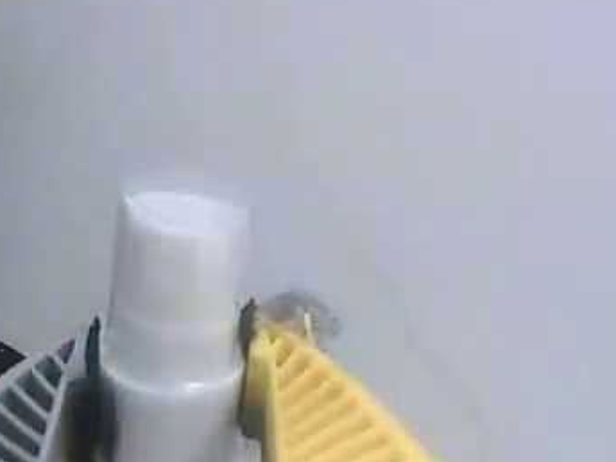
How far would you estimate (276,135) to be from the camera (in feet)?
3.277

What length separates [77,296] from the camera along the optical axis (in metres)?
1.074

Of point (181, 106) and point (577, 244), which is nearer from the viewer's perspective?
point (577, 244)

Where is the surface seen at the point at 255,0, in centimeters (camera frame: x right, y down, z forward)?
(-7.0, -30.7, 108.5)

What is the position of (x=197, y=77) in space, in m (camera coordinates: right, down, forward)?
(-0.149, -0.208, 1.094)

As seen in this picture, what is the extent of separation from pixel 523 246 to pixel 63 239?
63.7cm

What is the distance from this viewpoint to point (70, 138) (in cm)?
118.9

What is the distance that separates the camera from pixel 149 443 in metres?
0.124

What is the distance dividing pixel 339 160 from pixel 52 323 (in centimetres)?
45.3

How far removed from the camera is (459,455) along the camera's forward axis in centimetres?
78.8

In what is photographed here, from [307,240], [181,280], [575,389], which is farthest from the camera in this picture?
[307,240]

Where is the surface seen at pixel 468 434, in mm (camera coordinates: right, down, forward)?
(149, 190, 790)

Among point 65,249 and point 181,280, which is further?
point 65,249

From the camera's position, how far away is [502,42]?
895 mm

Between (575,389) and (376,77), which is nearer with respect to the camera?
(575,389)

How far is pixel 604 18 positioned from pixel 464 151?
183 mm

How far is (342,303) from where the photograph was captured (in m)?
0.890

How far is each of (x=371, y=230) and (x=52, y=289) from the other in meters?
0.477

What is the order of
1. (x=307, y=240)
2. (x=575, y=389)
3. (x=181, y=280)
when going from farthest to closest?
(x=307, y=240), (x=575, y=389), (x=181, y=280)

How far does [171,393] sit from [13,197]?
118.2 centimetres

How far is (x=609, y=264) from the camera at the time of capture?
0.774 m

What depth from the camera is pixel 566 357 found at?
2.518ft

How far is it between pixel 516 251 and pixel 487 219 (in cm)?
4.4
